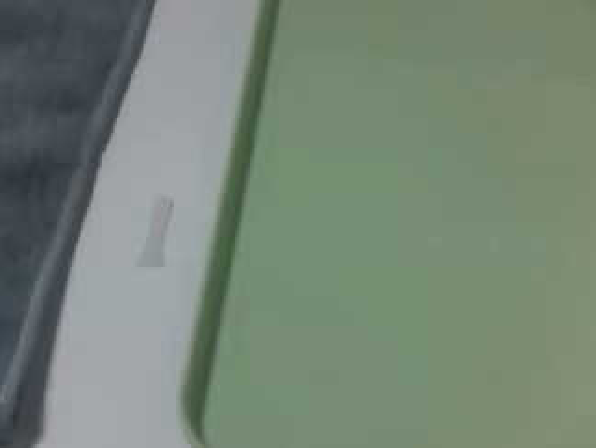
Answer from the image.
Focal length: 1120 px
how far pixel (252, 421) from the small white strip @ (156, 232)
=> Around 10.0 centimeters
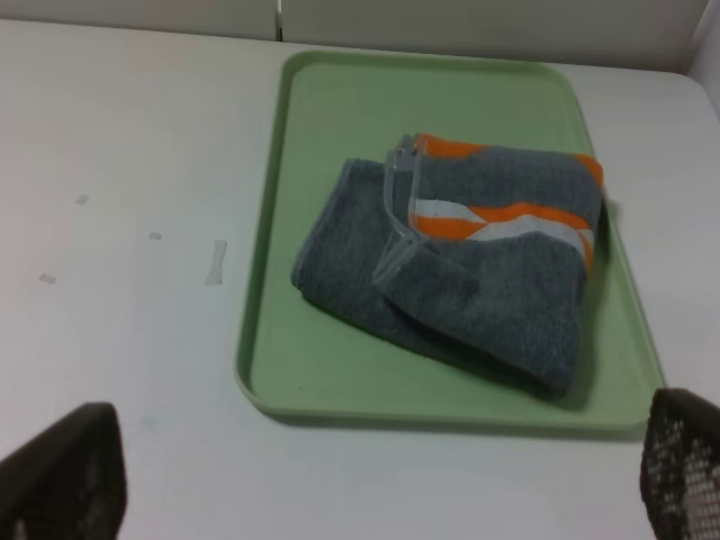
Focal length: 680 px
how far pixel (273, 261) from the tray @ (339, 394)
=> Around 11.0 centimeters
